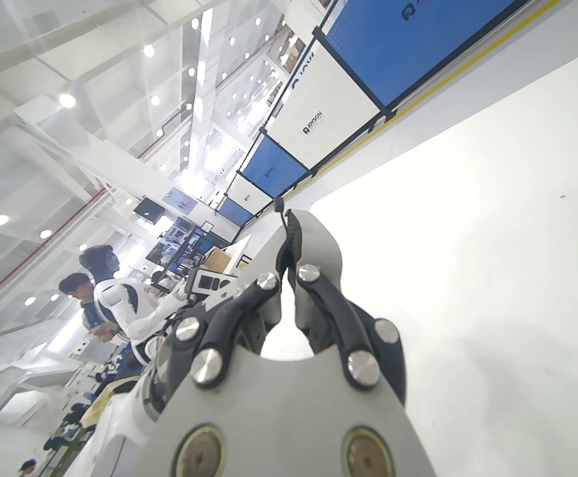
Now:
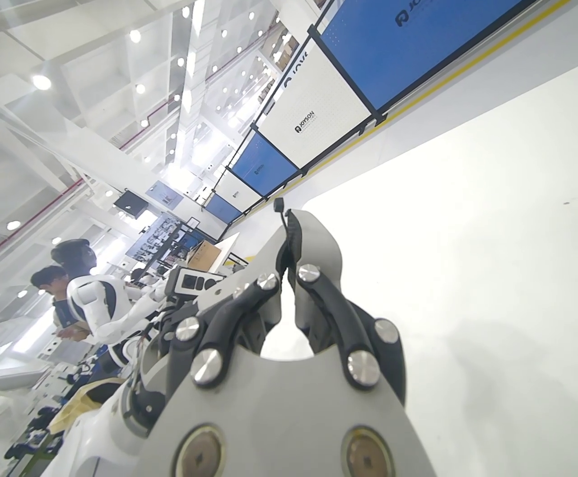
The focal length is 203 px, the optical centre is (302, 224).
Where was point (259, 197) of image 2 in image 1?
[270, 199]
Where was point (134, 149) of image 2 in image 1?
[151, 158]
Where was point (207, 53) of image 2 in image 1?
[217, 62]
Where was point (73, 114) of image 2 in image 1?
[95, 128]
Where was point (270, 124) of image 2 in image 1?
[278, 126]
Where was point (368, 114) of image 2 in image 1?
[377, 111]
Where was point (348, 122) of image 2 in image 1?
[357, 120]
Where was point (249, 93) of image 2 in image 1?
[257, 97]
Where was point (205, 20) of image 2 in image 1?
[214, 29]
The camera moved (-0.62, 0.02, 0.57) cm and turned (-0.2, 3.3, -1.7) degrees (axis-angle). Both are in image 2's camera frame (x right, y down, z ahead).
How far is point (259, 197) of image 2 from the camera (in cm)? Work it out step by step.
Match in image 1: (270, 199)
Lens distortion: small
With the camera's turn undone = (270, 199) rotated by (0.2, -3.3, 1.7) degrees = (259, 197)
Shift in x = 259 - 259 = 0 px, too small to triangulate
Estimated depth ≈ 419.0 cm
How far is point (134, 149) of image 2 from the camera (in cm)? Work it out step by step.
Match in image 1: (151, 158)
Lens distortion: small
With the camera's turn undone = (151, 158) rotated by (0.2, -3.3, 1.7) degrees = (134, 149)
Shift in x = 134 - 134 = 0 px, too small to triangulate
Estimated depth ≈ 424.8 cm
